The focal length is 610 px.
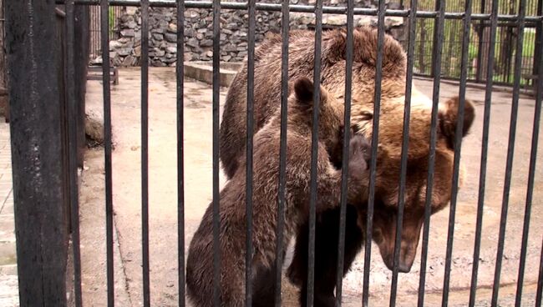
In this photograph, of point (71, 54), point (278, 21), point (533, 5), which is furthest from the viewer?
point (278, 21)

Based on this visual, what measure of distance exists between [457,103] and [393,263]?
0.78 m

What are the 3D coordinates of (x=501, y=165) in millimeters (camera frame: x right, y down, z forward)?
(2494, 131, 6602)

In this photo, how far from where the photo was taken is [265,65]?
3.73m

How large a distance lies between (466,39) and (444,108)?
21.1 inches

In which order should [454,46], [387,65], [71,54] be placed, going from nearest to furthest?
[71,54], [387,65], [454,46]

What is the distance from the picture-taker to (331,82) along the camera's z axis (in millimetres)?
3041

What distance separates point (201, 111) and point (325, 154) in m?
7.86

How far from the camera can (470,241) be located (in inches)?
172

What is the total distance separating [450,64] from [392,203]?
51.0 ft

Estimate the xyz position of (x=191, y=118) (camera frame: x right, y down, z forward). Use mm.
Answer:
(-1236, -537, 9438)

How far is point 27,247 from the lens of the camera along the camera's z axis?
6.48 feet

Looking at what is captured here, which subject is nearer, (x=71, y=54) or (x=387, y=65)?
(x=71, y=54)

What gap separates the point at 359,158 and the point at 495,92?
12309mm

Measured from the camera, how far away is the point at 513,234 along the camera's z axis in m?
4.53

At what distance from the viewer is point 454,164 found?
234 cm

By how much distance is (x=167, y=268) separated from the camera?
3.80m

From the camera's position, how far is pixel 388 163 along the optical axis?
266 centimetres

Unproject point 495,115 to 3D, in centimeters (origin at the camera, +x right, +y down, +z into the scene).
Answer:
(372, -63, 1011)

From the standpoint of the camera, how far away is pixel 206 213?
2.65m

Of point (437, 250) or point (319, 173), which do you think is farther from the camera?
point (437, 250)

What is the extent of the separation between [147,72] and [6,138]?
591 centimetres

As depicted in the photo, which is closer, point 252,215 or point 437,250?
point 252,215
